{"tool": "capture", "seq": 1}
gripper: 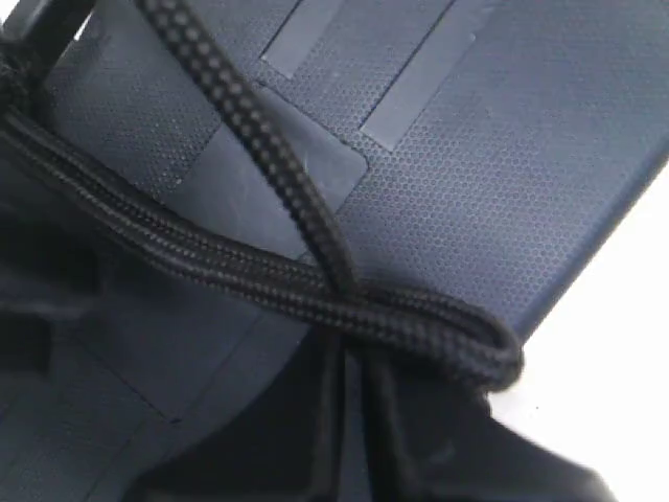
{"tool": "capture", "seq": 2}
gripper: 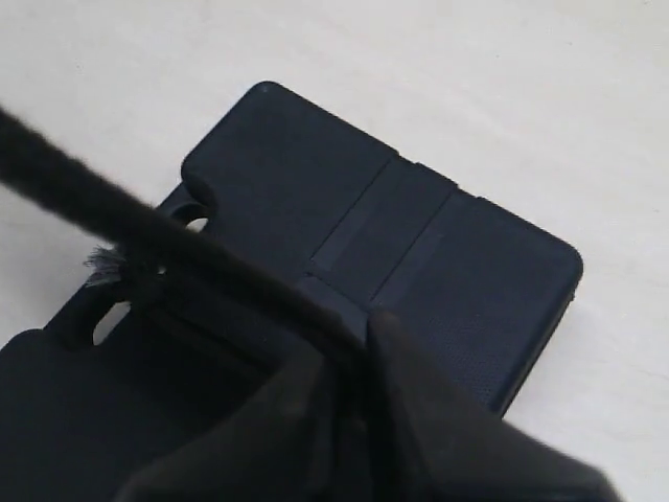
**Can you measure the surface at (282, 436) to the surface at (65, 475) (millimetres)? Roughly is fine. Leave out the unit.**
205

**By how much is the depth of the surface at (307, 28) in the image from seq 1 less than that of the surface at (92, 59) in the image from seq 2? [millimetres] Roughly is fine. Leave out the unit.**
267

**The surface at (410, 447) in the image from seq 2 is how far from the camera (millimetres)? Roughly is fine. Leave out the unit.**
64

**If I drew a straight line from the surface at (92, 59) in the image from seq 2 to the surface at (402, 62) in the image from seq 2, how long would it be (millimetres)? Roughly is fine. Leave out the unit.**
248

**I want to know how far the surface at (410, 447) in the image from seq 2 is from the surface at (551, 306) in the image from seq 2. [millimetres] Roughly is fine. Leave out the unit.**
194

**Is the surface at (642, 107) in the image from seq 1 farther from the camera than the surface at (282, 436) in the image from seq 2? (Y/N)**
Y

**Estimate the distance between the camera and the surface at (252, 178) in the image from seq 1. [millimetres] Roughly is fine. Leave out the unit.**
150

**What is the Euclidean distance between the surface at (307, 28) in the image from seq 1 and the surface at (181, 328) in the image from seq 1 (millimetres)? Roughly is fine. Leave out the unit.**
95

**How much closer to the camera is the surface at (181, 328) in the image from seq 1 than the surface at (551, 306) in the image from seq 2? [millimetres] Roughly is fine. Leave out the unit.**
83

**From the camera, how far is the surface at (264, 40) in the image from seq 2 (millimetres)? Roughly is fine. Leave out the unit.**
415

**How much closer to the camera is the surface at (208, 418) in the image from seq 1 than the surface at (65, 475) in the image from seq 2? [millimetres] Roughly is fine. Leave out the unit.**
74

